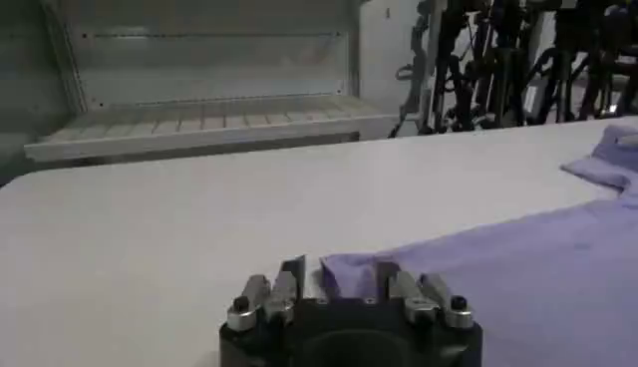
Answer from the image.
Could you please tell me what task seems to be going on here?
The gripper seems to be handling a piece of lavender cloth on the table, perhaps to fold or straighten it.
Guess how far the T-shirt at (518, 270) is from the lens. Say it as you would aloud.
nine inches
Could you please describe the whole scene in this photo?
A black and grey gripper reaches over a smooth white table, with its fingers at the edge of a piece of lavender fabric lying on the right side. Behind the table there is an empty pale shelf on the left and a cluster of black equipment on the right.
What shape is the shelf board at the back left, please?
Flat and rectangular
